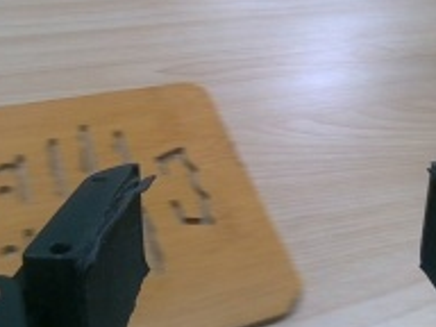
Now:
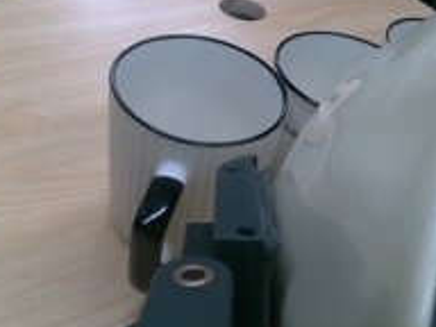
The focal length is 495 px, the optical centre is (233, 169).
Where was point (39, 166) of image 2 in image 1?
[406, 96]
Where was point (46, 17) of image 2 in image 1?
out of view
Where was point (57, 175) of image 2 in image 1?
[427, 107]
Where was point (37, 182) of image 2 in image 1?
[410, 111]
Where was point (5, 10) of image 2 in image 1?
out of view
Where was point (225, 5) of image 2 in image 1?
out of view
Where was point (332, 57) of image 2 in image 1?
out of view
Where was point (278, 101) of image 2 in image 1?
out of view
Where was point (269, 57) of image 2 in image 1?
out of view
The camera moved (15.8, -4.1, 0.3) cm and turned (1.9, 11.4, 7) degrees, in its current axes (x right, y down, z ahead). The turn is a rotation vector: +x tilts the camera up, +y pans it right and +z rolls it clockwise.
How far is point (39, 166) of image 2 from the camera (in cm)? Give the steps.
Same point in image 1: (406, 96)
Lens distortion: small
With the camera's turn undone = (406, 96) rotated by (-1.9, -11.4, -7) degrees = (293, 102)
Disparity in x = 293 - 39 = 254 px
Pixels from centre = 293 - 233 = 60 px
Depth = (focal length · move right - pixels from centre · move ahead) / disparity = (495 · 15.8 - 60 · 0.3) / 254 = (7821 - 18) / 254 = 7803 / 254 = 30.7 cm
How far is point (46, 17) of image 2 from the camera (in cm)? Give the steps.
Same point in image 1: out of view, so can't triangulate
Estimated depth ≈ 42.9 cm
